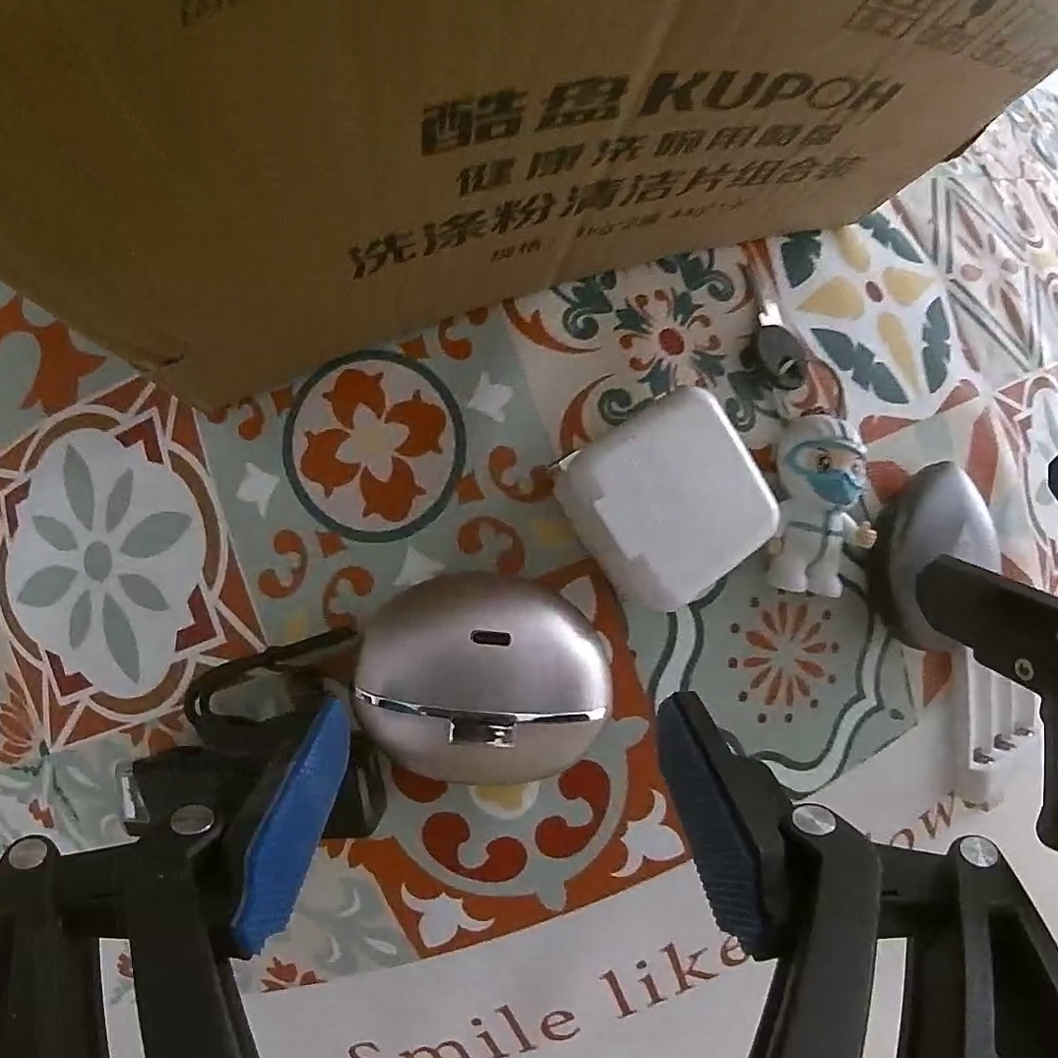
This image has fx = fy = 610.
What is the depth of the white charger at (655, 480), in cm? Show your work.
Actual size: about 4.3 cm
Endpoints: (620, 426), (718, 579)
Size in pixels = sqrt((718 - 620)^2 + (579 - 426)^2) = 182 px
Distance = focal length * actual size / size in pixels = 610 * 4.3 / 182 = 14.4 cm
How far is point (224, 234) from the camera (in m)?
0.08
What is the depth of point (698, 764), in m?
0.09
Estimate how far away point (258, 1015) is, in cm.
15.0
